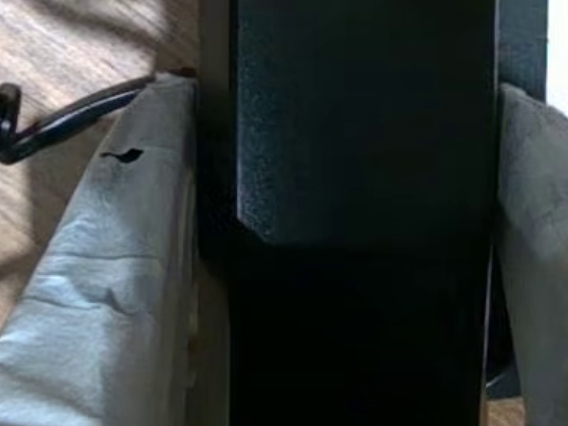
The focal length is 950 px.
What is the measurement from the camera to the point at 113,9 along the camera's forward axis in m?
0.229

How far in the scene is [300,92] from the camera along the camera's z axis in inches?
3.89

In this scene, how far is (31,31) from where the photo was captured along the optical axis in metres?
0.231

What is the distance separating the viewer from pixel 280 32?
0.098 metres

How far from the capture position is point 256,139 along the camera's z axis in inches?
3.87

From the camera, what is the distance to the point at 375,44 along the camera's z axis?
0.327 feet

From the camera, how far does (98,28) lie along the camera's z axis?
0.756 feet

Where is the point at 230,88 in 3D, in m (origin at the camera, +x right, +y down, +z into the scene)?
(-0.005, -0.013, 0.098)

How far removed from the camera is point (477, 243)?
10.1 cm

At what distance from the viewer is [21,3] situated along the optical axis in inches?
8.98
